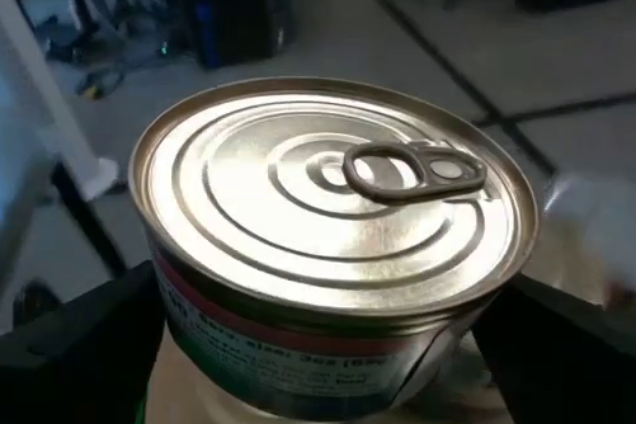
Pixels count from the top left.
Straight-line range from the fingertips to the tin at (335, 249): 0.035 metres.
